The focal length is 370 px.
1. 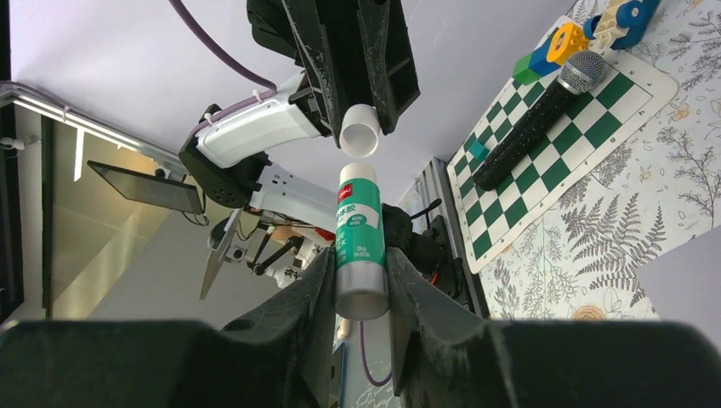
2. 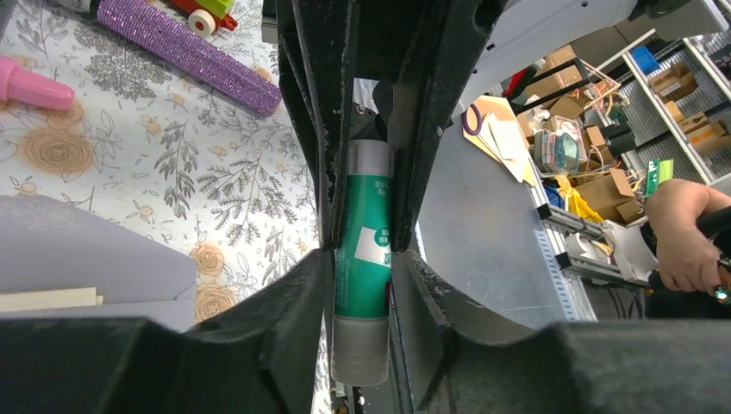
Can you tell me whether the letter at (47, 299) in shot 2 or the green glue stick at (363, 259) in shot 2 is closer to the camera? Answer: The green glue stick
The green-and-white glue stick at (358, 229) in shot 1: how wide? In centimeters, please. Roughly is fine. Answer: 2 centimetres
